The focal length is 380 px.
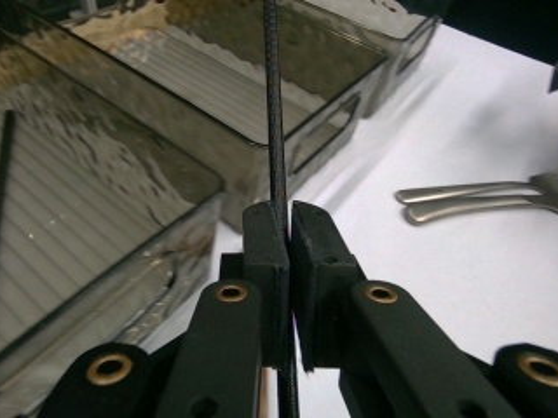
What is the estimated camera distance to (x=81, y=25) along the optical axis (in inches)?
12.98

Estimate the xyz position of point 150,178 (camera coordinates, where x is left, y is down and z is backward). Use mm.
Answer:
(72, -17, -208)

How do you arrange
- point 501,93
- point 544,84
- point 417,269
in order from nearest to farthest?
point 417,269
point 501,93
point 544,84

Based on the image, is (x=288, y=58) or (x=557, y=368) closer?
(x=557, y=368)

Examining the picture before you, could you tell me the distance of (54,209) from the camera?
0.228 m

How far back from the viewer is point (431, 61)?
453 millimetres

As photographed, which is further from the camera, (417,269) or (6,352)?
(417,269)

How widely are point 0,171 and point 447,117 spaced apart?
1.255ft

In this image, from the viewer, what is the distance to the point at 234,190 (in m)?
0.221

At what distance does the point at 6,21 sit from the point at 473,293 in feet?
1.242

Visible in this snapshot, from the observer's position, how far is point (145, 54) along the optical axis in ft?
1.183

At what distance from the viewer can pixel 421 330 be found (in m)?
0.064

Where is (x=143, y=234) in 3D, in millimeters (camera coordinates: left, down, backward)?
(84, 16, -230)

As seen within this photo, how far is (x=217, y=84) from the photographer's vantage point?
34.8 centimetres

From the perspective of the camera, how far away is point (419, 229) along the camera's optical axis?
0.280 meters

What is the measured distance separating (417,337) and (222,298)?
0.110 ft

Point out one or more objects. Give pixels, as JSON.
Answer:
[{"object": "black chopstick", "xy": [276, 138]}]

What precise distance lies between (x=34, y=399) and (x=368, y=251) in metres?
0.200
